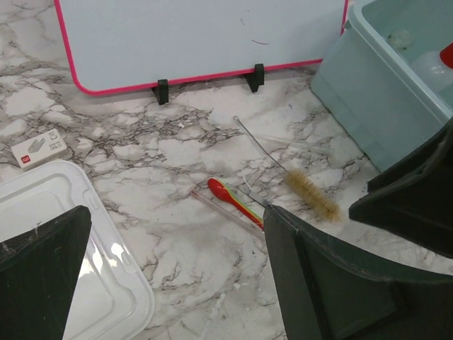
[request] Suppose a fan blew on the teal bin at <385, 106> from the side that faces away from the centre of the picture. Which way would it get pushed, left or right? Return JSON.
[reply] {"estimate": "left"}
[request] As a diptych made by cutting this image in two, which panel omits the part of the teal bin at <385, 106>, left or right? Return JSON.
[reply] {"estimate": "left"}
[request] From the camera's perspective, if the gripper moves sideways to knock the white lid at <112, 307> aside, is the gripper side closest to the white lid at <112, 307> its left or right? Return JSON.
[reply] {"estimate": "left"}
